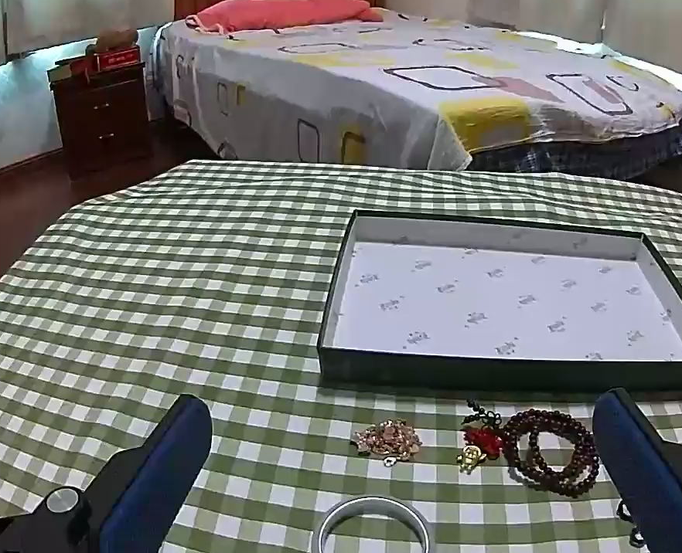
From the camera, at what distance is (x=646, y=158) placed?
3.863 ft

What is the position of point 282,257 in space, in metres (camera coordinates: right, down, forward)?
(-0.060, -0.019, 0.485)

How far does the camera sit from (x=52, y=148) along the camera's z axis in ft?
6.935

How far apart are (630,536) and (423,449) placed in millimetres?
149

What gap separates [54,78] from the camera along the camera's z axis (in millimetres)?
1688

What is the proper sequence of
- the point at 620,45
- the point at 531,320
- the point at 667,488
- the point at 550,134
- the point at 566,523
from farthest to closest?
the point at 620,45 > the point at 550,134 > the point at 531,320 > the point at 566,523 > the point at 667,488

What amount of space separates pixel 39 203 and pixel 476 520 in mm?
2141

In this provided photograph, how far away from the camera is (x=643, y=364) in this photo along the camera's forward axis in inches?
11.71

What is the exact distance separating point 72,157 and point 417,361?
215.4cm

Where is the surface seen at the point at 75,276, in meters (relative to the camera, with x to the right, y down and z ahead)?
(-0.293, 0.001, 0.463)

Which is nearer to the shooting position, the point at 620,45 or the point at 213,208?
the point at 213,208

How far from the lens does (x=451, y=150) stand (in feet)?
2.369

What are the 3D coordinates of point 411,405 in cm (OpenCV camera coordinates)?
(4.9, 9.1, 32.6)

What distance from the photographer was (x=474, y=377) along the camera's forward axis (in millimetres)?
325

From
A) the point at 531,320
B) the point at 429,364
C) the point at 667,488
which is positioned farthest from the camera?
the point at 531,320

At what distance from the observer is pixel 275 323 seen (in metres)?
0.400

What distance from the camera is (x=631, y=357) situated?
34.5cm

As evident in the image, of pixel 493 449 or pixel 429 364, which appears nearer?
pixel 493 449

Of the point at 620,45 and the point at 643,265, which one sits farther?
the point at 620,45

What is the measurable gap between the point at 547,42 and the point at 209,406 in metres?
2.034

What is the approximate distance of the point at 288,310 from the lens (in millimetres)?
417

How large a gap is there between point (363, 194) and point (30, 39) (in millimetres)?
2132

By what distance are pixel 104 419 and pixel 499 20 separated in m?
2.324
